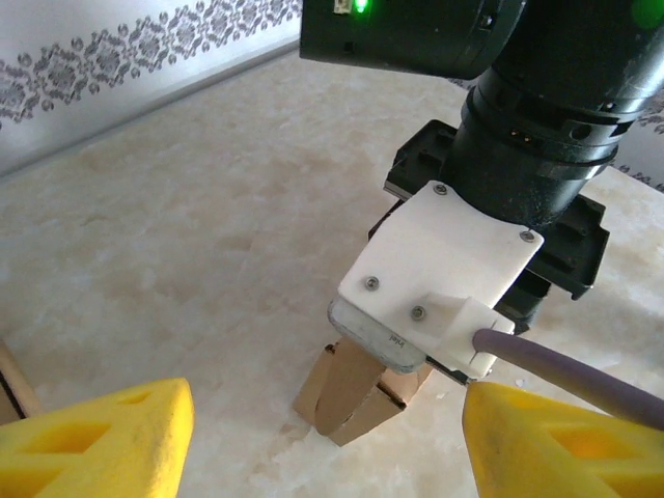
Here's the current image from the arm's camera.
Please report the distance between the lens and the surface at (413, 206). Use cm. around 17.0 centimetres
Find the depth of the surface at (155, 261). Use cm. around 42.4 centimetres
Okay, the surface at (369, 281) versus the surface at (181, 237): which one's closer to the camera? the surface at (369, 281)
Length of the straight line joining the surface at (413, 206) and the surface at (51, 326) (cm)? around 36.0 centimetres
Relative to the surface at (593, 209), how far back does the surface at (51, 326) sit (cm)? around 18.0 centimetres
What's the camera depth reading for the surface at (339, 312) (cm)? around 15.5 centimetres
